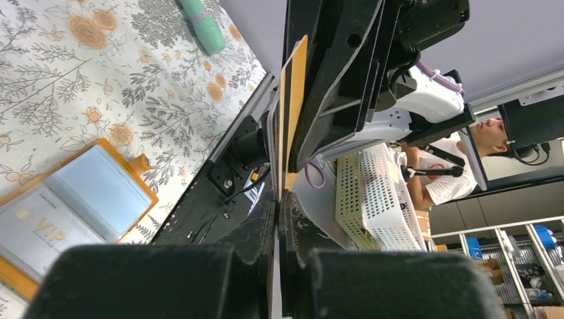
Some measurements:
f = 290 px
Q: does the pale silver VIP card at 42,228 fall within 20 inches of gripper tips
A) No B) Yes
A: B
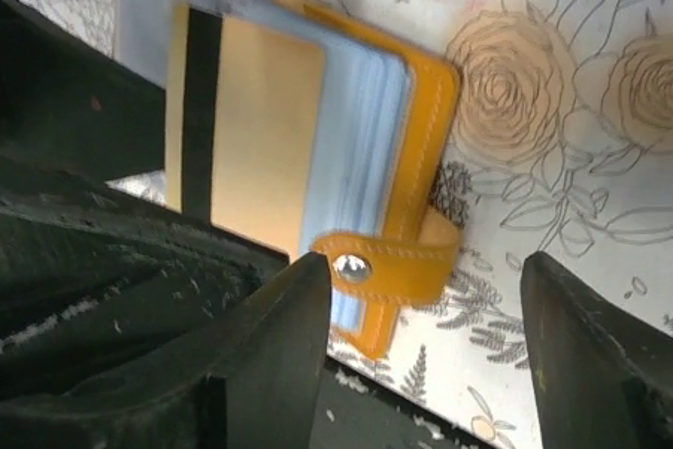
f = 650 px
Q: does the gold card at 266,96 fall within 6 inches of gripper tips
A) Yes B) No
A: A
